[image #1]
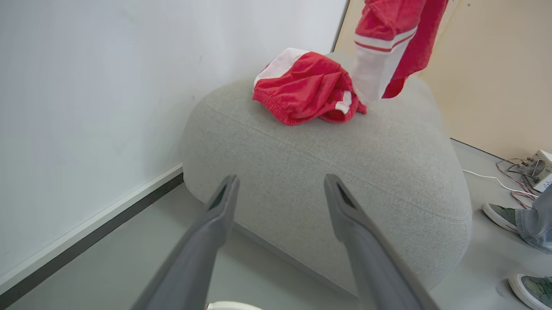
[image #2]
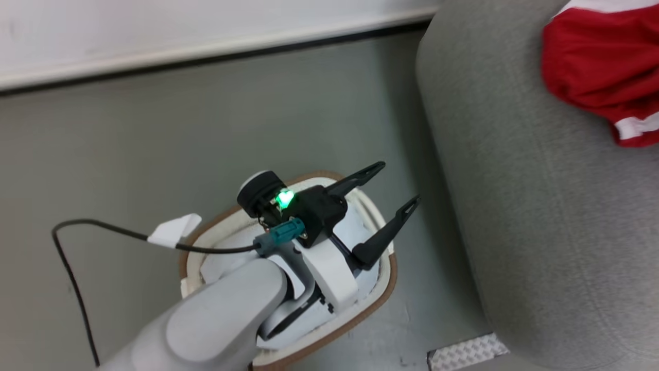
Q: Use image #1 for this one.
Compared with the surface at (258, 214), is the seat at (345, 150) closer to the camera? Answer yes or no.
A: Yes
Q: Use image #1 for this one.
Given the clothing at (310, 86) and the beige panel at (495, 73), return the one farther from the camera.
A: beige panel
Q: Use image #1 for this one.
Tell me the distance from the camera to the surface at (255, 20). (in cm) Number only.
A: 61.3
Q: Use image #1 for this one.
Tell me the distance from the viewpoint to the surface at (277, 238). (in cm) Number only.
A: 41.3
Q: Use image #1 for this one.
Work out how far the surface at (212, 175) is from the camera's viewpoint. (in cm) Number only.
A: 41.7
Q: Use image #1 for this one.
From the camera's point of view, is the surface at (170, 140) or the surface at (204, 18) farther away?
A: surface at (170, 140)
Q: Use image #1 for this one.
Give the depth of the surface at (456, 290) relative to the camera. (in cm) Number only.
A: 55.1
